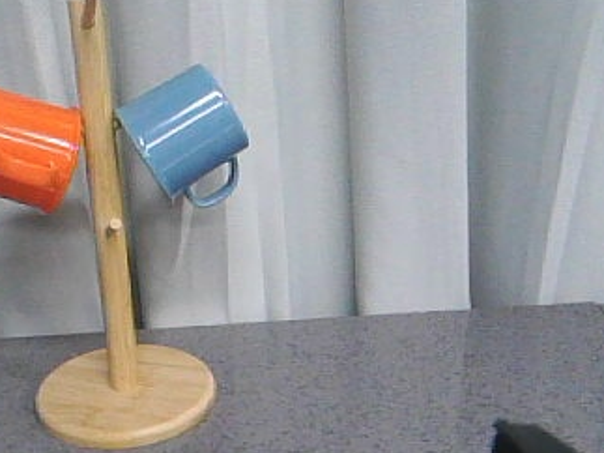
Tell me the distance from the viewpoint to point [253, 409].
66.1 centimeters
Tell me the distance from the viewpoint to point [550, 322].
77.8 centimeters
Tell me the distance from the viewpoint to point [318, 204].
77.2 centimeters
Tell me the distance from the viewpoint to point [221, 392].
68.2 centimeters
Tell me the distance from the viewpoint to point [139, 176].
73.3 centimeters
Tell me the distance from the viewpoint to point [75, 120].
59.1 centimeters
